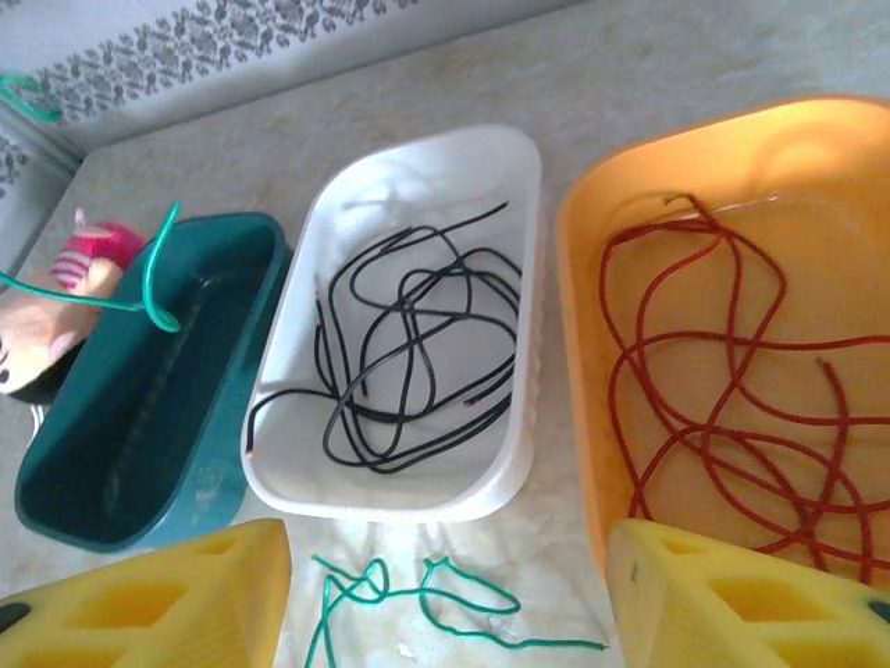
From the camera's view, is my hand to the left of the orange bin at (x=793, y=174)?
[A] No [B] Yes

[B]

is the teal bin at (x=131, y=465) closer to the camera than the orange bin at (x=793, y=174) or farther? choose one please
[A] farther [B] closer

[A]

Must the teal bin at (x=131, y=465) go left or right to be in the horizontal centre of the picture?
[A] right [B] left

[A]

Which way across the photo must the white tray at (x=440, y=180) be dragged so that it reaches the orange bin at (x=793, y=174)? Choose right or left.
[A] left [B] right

[B]

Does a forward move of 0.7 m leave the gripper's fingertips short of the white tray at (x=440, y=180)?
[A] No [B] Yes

[A]

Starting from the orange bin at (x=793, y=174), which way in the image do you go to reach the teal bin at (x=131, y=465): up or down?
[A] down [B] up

[A]

